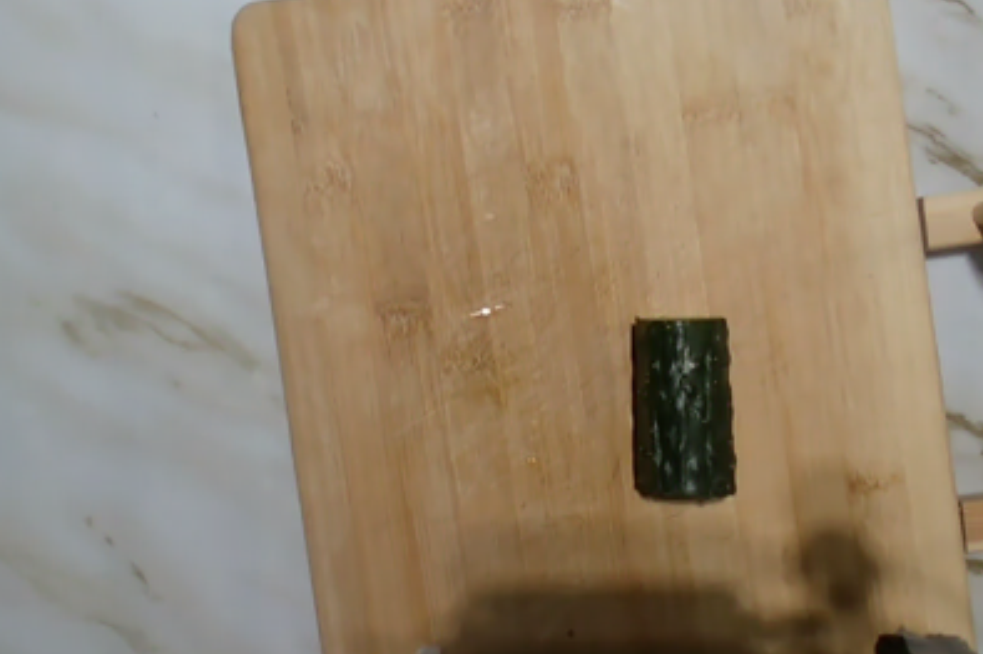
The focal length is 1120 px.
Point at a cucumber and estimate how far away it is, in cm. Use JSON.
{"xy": [680, 346], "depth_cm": 37.9}
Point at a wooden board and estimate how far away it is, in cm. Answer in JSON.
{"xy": [576, 150], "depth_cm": 40.8}
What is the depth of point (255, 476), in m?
0.430
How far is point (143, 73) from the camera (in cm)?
42.6
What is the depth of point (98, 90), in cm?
42.7
